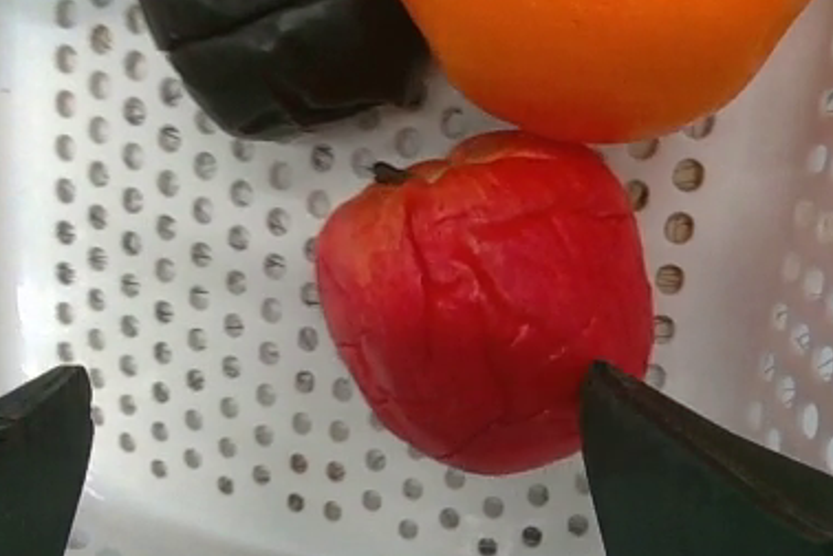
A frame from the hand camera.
Prompt: In gripper-forward terms, how far away is the apple from the tips? Roughly is fine.
Response: 1 cm

Prompt: Camera view: the apple left or right of the gripper?
Response: right

